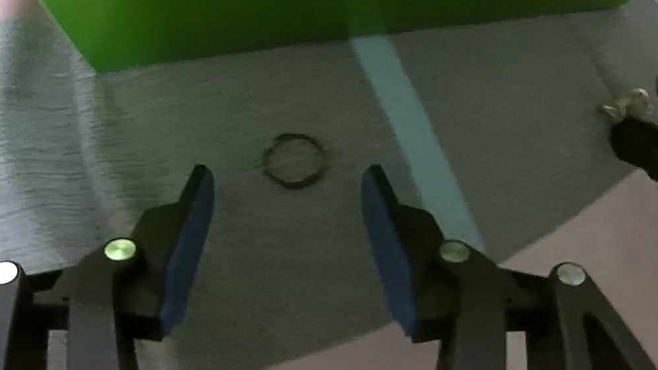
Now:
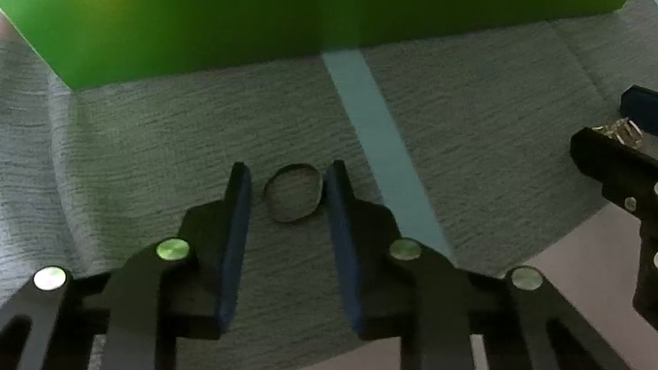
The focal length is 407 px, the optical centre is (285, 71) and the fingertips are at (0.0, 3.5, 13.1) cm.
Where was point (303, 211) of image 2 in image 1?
[333, 190]
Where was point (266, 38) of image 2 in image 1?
[299, 23]
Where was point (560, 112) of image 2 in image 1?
[572, 99]
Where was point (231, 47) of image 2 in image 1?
[263, 31]
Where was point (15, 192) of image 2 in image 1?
[40, 179]
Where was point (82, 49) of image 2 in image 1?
[109, 30]
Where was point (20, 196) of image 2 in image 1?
[45, 183]
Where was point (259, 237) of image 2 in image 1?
[285, 216]
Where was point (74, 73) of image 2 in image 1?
[101, 55]
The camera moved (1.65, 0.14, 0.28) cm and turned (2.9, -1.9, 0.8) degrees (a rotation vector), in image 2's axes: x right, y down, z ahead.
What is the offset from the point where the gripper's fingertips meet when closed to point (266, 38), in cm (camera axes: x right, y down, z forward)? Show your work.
Same point in image 1: (299, 23)
Lens distortion: small
With the camera's turn undone = (299, 23) rotated by (-2.9, 1.9, -0.8) degrees = (312, 43)
Parallax in x = 312 - 266 = 46 px
Pixels from centre = 312 - 285 = 27 px
Depth = (focal length * move right - pixels from centre * move ahead) / parallax = (407 * 1.65 - 27 * 0.28) / 46 = (671.55 - 7.56) / 46 = 663.99 / 46 = 14.4 cm
Right of the camera = (x - centre x) * depth / focal length = (266 - 285) * 14.4 / 407 = -0.7 cm
Down from the camera = (y - centre y) * depth / focal length = (38 - 71) * 14.4 / 407 = -1.2 cm
Offset = (right, down, depth) - fingertips = (-0.7, -1.2, 14.4) - (0.0, 3.5, 13.1) = (-0.7, -4.7, 1.3) cm
Between the fingers? no
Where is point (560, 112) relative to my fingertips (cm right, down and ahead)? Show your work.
Same point in image 1: (572, 99)
Lens distortion: too large to triangulate
Depth by eye: about 13.4 cm
Right of the camera: about 10.9 cm
Down from the camera: about 1.6 cm
Offset = (right, down, depth) - fingertips = (10.9, 1.6, 13.4) - (0.0, 3.5, 13.1) = (10.9, -1.9, 0.3) cm
Between the fingers? no
